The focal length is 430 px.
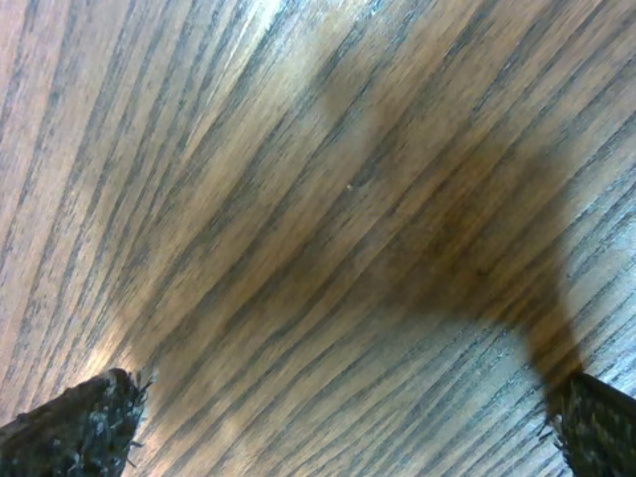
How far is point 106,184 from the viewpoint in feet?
0.31

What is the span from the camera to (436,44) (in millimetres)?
72

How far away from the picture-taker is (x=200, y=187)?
91 millimetres

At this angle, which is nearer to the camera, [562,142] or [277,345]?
[562,142]

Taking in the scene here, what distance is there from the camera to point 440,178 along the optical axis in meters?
0.08

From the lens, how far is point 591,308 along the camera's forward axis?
0.273 feet

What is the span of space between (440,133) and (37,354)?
0.378 feet

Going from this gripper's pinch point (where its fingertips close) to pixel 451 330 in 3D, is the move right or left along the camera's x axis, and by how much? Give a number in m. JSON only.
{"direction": "right", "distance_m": 0.021}

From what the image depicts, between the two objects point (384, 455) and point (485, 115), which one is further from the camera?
point (384, 455)

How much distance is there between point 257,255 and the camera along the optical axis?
9.4cm

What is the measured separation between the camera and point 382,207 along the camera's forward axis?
3.33 inches

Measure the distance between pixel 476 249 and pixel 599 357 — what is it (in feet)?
0.12

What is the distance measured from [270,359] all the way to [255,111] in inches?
2.25

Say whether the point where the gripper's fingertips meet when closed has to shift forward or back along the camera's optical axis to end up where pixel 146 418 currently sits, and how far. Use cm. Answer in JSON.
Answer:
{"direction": "forward", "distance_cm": 2.5}

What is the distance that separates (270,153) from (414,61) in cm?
3.2

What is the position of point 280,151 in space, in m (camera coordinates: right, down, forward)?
(-0.007, -0.017, 0.085)

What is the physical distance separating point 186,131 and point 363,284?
0.05 metres

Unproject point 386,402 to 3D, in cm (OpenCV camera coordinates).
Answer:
(1.7, 3.9, 10.2)

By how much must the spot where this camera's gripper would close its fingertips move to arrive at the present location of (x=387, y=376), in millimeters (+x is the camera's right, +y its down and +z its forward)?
(8, -2, 5)

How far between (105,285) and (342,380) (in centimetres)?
6.0

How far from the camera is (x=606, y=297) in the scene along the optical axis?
82mm

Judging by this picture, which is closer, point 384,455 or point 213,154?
point 213,154

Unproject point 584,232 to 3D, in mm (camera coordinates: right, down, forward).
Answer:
(51, -1, 78)

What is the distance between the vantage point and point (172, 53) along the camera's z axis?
0.08 metres

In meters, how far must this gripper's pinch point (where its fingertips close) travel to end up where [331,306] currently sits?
0.02
